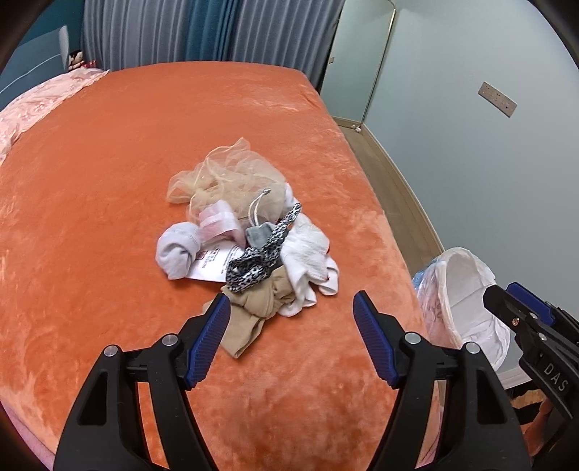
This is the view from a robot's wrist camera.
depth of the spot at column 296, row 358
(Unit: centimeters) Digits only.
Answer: 21.4
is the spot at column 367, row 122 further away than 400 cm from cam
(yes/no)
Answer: no
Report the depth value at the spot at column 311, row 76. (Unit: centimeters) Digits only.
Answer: 155.5
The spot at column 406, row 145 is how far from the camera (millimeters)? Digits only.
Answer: 1337
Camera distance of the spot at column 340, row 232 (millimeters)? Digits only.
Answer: 341
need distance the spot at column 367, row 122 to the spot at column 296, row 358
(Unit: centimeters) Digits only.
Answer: 212.3
